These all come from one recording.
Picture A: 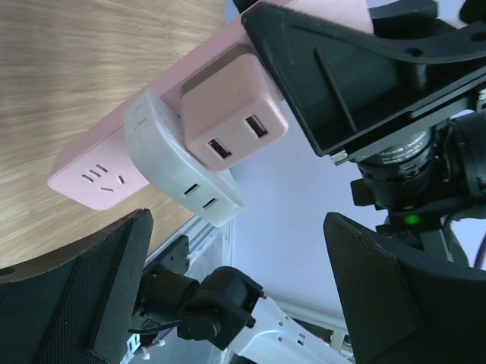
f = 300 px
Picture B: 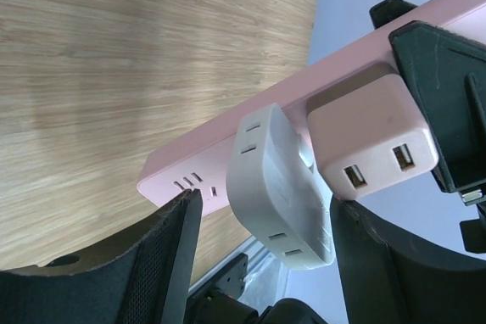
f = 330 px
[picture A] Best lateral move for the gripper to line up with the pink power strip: left.
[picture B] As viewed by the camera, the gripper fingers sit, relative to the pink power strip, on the left.
